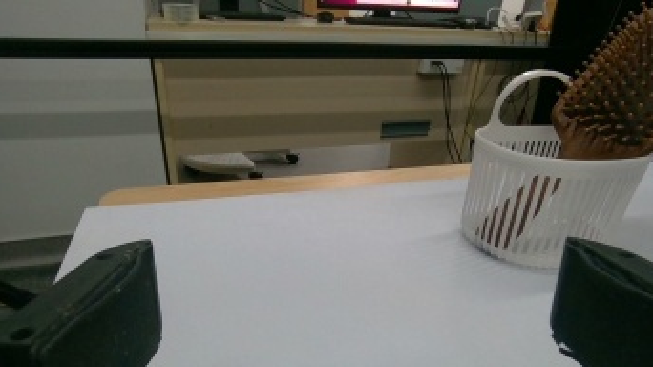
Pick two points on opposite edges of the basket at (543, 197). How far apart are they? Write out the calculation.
Real span ≈ 13.0 cm
Edges: (476, 133), (619, 221)
Apparent span = √((619 - 476)² + (221 - 133)²) = 168 px
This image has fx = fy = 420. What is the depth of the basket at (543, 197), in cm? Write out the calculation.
Depth = focal length × real span / apparent span = 420 × 13.0 / 168 = 32.5 cm
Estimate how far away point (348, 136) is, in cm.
157.9
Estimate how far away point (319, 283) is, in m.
0.308
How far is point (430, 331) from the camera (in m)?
0.266
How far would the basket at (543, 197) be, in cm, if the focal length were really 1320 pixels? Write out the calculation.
Depth = focal length × real span / apparent span = 1320 × 13.0 / 168 = 102.1 cm
